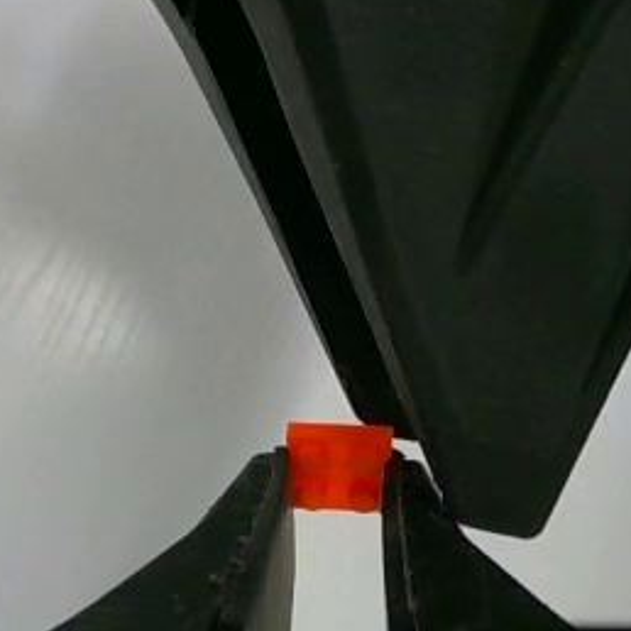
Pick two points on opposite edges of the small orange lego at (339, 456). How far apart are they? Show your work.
Real size ≈ 1.3 cm
Endpoints: (336, 508), (341, 423)
Size in the image = √((341 − 336)² + (508 − 423)²) = 85 px
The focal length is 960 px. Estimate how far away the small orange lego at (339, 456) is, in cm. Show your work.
Distance = focal length × real size ÷ size in the image = 960 × 1.3 ÷ 85 = 14.7 cm
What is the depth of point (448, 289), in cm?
10.1
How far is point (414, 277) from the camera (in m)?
0.10
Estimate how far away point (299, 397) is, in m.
0.32
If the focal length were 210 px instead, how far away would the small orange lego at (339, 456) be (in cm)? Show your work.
Distance = focal length × real size ÷ size in the image = 210 × 1.3 ÷ 85 = 3.2 cm
